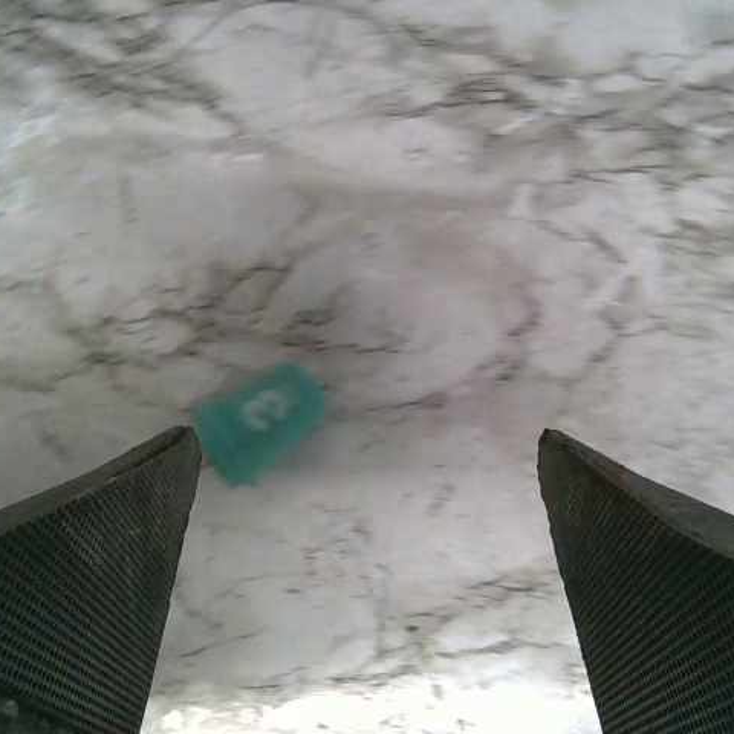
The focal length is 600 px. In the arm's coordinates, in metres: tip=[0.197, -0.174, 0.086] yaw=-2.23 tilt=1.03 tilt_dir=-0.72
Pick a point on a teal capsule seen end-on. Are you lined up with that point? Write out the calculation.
Teal capsule seen end-on: pixel (259, 421)
Spot straight below the gripper: (335, 448)
Gap right in the picture ≈ -0.027 m
Gap up in the picture ≈ 0.008 m
Picture right, in the arm's axes = (cos(yaw), sin(yaw)) = (cos(-2.23), sin(-2.23)) = (-0.612, -0.790)
Picture up, in the arm's axes = (-sin(yaw), cos(yaw)) = (0.790, -0.612)
Move = gap right · picture right + gap up · picture up = -0.027 · (-0.612, -0.790) + 0.008 · (0.790, -0.612) = (0.023, 0.016) m
Goal = tip + move = (0.197, -0.174) + (0.023, 0.016) = (0.220, -0.158) m
Length of the move = √(0.023² + 0.016²) = 0.028 m
Lined up (within 0.02 m)? 0.028 ≥ 0.02, so no
